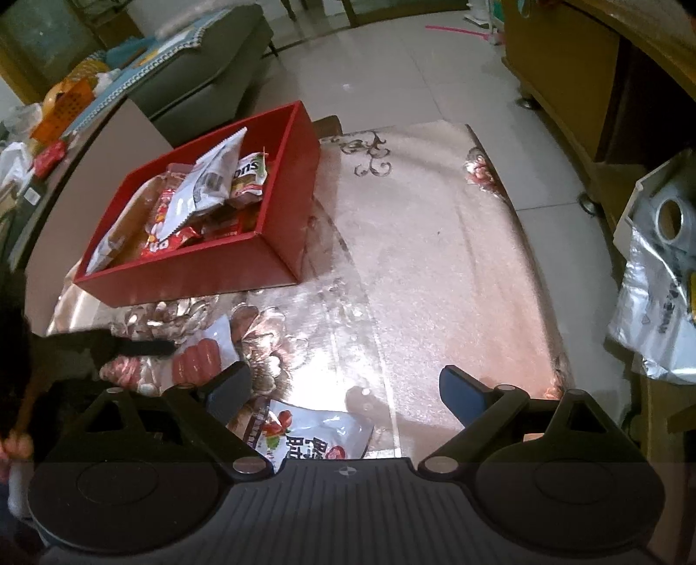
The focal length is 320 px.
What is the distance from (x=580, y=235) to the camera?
465 mm

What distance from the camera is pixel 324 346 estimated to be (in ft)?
0.757

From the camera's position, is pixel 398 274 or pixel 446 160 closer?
pixel 398 274

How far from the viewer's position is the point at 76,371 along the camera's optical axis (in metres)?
0.163

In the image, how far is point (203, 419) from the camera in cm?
7.2

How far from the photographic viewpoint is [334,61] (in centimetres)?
105.4

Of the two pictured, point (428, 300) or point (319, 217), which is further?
point (319, 217)

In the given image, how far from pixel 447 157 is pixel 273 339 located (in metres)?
0.227

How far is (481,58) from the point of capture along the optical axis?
810mm

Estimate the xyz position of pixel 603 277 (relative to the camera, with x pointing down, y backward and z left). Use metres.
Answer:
(-0.029, -0.421, -0.430)

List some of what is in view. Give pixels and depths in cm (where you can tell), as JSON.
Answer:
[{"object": "tape roll", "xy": [667, 238]}, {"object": "wooden cabinet", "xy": [587, 87], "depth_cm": 30.9}, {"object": "red box", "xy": [191, 270], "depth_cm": 24.4}, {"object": "sofa", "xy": [195, 73], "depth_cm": 62.4}, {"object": "shiny floral cover", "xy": [435, 260], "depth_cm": 23.5}]

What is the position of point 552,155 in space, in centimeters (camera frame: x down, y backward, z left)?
(-30.2, -55.6, -44.5)

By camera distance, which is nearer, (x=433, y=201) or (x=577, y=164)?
(x=433, y=201)

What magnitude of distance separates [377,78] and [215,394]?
1.091 metres

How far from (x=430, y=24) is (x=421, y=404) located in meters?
1.580

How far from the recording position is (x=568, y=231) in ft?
1.563

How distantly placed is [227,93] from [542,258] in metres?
0.879

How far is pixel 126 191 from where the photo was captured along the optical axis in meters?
0.358
